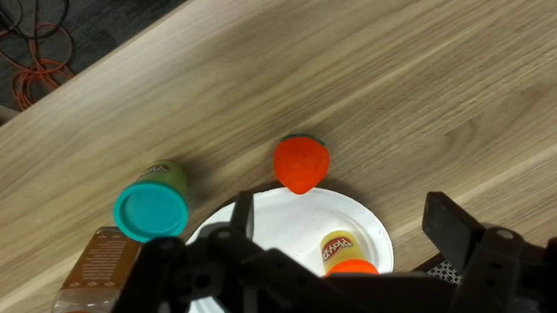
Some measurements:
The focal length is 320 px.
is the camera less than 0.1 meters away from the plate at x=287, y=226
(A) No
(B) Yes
A
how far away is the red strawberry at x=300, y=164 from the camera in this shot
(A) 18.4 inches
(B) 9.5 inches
B
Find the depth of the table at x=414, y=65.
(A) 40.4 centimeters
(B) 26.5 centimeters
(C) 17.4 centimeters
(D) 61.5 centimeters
B
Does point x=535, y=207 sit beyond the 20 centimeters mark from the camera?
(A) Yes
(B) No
A
